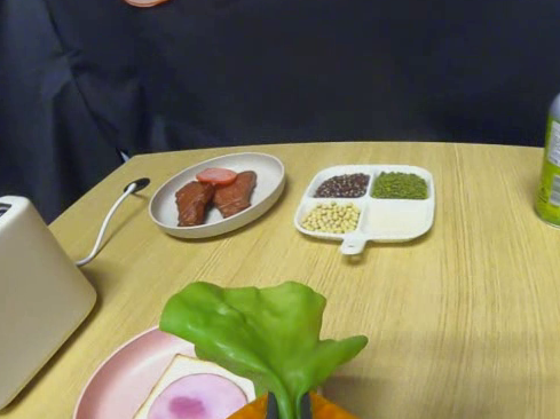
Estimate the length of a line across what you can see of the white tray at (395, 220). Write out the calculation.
Physical size ≈ 15.9 cm
Edges: (297, 210), (434, 210)
Size in pixels = 434 - 297 = 137 px
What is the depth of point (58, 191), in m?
0.93
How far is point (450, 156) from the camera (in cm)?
49.8
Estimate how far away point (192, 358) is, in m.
0.28
